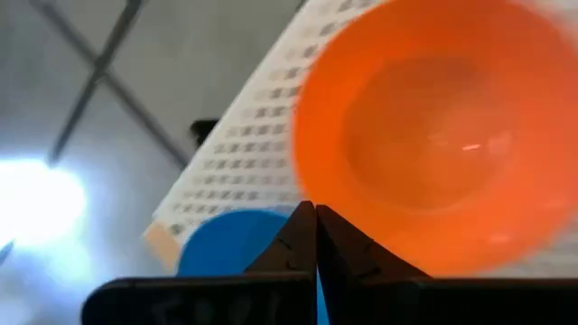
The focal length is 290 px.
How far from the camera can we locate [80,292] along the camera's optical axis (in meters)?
1.900

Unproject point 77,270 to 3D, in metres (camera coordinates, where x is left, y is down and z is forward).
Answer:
(1.387, 0.681, 1.872)

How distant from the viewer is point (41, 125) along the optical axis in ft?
5.755

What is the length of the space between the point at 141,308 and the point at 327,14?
0.173m

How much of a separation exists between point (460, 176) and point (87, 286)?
7.690 feet

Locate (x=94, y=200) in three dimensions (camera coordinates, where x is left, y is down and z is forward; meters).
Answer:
(1.154, 0.209, 1.697)

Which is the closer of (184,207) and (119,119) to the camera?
(184,207)

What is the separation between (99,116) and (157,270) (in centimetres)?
89.8

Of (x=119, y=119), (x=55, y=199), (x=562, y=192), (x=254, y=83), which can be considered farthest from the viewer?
(x=55, y=199)

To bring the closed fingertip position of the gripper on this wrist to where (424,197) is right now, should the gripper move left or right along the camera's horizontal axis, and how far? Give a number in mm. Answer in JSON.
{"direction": "right", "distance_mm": 66}

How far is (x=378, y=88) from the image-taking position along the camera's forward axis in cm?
16.0

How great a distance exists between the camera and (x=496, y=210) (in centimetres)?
15.5

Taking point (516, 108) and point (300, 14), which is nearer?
point (516, 108)

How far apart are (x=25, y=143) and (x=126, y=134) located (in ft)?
2.895

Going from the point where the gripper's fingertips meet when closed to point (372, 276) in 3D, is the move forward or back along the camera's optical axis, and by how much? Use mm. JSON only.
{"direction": "back", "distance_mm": 51}

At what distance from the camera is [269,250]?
6.9 centimetres

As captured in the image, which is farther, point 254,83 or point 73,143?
point 73,143

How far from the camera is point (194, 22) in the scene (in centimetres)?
127.1

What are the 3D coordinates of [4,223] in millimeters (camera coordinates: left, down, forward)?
(2045, 416, 2070)

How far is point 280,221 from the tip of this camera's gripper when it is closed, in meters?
0.045

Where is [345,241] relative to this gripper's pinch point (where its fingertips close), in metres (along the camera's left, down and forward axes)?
(-0.004, 0.000, -0.035)

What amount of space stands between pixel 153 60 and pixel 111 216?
0.919 meters

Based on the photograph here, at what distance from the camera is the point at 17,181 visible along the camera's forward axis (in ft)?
6.344

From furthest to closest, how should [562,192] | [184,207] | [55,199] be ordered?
[55,199]
[184,207]
[562,192]

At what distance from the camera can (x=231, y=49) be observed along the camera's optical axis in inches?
48.54

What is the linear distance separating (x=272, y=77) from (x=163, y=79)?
1382 millimetres

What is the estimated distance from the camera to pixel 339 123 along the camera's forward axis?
0.163 m
